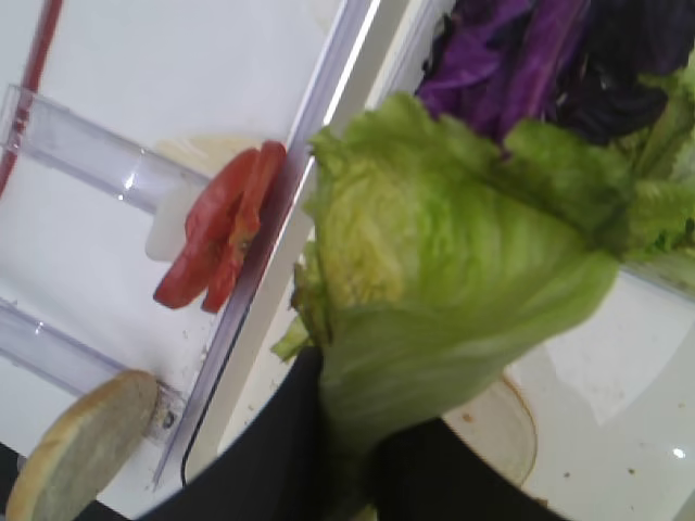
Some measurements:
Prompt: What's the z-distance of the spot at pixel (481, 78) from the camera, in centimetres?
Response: Roughly 23.2cm.

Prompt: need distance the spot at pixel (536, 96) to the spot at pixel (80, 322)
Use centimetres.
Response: Roughly 28.8cm.

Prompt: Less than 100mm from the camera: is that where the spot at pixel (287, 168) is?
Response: Nope.

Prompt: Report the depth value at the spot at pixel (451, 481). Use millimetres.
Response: Roughly 69mm.

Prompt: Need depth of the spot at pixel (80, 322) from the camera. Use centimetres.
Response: Roughly 32.9cm.

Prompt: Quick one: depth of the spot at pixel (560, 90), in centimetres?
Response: Roughly 23.2cm.

